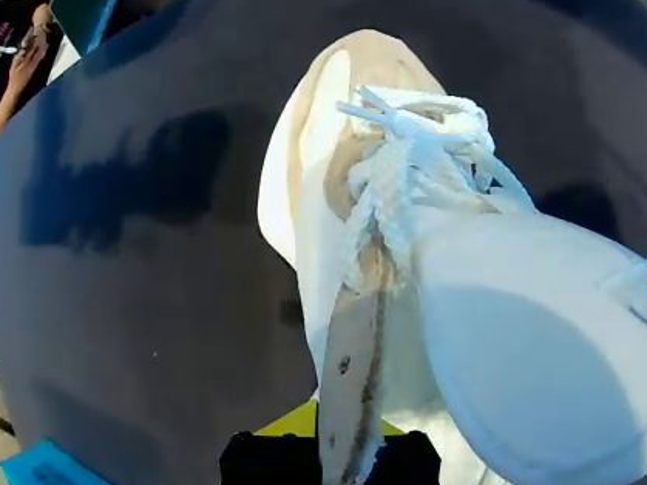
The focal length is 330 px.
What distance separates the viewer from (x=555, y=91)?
18.4 centimetres

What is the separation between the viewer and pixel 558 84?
18.3 cm

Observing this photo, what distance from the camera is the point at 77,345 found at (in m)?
0.31

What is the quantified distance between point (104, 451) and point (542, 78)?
644 millimetres

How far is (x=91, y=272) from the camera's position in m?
0.30

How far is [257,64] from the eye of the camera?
24.8 centimetres

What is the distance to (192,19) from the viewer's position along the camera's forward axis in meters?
0.27

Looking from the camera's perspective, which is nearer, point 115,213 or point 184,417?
point 184,417

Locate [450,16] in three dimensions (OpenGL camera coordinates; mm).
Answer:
(100, 188, -205)

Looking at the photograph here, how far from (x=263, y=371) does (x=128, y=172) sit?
235 mm

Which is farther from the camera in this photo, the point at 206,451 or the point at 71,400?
the point at 71,400

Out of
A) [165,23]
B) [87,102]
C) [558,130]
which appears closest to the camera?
[558,130]

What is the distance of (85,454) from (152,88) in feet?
1.72

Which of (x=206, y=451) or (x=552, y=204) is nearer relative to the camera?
(x=552, y=204)

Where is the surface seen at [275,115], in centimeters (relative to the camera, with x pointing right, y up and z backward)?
(-3.8, 10.1, -24.2)

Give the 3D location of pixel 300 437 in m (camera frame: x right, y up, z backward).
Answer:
(-0.007, -0.053, -0.077)

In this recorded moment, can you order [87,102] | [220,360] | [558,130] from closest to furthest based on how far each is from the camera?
[558,130]
[220,360]
[87,102]

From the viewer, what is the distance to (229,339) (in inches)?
9.80

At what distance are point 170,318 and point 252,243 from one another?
0.11 meters

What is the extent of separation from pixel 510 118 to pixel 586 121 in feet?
0.23

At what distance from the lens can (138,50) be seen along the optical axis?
29.3cm

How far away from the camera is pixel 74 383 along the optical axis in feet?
1.05

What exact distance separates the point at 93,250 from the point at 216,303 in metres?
0.18
